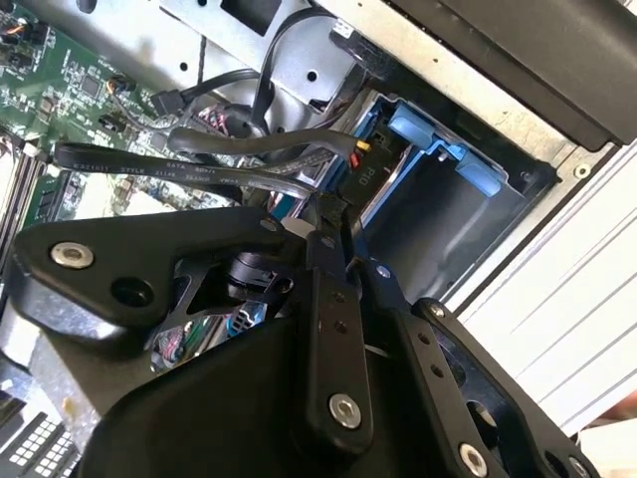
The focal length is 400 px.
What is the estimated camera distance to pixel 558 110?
0.12 metres

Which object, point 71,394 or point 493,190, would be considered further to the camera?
point 493,190

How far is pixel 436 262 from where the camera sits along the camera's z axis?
19.1 centimetres

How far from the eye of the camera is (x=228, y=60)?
274mm

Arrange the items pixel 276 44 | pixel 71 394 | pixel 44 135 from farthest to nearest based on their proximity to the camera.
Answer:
1. pixel 44 135
2. pixel 276 44
3. pixel 71 394

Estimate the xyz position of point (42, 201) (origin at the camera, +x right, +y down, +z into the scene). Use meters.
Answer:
(-0.209, -0.028, 0.296)

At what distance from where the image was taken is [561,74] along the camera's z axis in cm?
11.8

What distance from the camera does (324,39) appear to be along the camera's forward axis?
0.600 feet

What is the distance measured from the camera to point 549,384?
0.37m

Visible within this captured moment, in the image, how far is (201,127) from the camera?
0.919 ft

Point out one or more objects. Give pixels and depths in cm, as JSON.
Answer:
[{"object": "green motherboard", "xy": [80, 80], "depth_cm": 27.8}]

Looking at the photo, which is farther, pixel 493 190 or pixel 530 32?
pixel 493 190

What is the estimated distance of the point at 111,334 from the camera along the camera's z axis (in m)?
0.07

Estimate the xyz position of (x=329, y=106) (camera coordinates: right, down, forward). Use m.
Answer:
(0.006, -0.066, 0.197)

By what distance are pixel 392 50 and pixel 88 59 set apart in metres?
0.25

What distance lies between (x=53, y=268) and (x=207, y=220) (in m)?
0.04

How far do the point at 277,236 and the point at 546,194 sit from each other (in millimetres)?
95

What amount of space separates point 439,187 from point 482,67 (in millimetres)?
123
